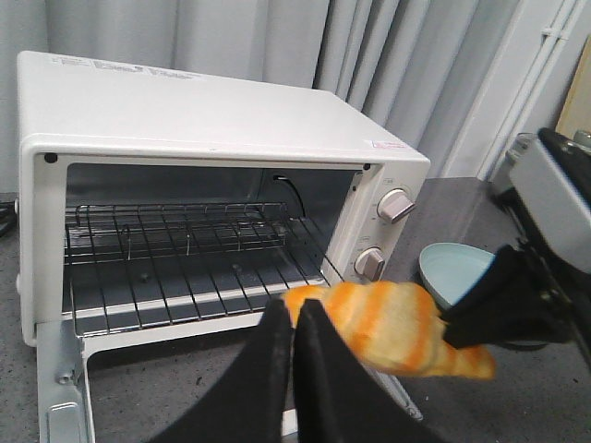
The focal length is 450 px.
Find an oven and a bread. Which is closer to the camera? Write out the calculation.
Oven: at (186, 196), depth ≈ 59.7 cm
Bread: at (389, 322), depth ≈ 29.1 cm
Depths: 29.1 < 59.7
Answer: bread
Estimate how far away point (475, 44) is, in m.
0.87
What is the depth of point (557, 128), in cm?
106.6
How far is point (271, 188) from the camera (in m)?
0.64
